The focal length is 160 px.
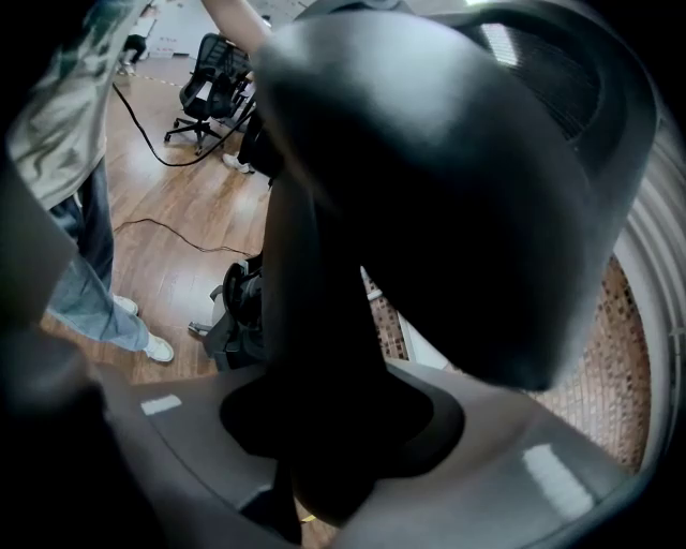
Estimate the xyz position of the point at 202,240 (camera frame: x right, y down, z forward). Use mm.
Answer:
(-975, -238, 885)

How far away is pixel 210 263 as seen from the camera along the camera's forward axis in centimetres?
88.6

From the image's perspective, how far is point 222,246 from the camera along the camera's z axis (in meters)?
0.987

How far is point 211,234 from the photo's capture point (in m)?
0.950

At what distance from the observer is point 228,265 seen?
97.9 cm

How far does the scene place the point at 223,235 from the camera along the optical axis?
1.021 meters

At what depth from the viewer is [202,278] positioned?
813mm

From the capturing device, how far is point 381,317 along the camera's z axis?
63.46 inches

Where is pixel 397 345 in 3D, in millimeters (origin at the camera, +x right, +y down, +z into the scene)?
(488, 654, 1394)

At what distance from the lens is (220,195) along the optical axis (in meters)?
1.103

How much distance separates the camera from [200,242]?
87.3cm

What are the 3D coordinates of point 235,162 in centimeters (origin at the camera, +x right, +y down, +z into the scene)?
(-114.6, -118.7, 130.2)
